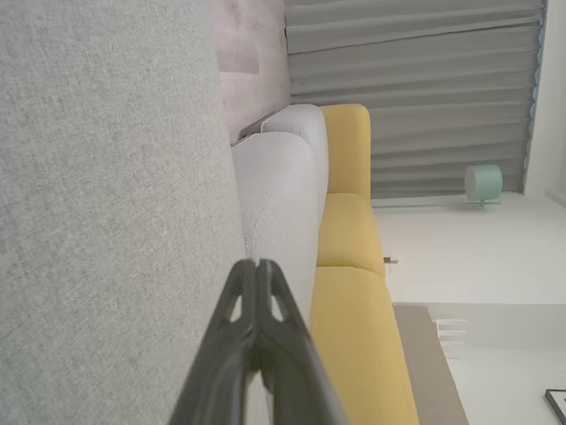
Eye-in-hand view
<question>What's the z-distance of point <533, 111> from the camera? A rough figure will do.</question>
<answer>3.3 meters</answer>
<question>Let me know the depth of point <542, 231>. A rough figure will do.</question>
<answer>2.9 meters</answer>
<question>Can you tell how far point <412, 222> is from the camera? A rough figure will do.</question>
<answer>3.2 meters</answer>
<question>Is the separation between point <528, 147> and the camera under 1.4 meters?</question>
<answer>no</answer>
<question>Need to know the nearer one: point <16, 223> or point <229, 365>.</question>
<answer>point <229, 365></answer>
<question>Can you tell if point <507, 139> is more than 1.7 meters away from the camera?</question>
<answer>yes</answer>
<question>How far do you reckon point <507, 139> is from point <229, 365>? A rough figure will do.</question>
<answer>4.0 meters</answer>
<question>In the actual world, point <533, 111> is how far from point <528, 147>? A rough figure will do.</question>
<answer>0.3 meters</answer>
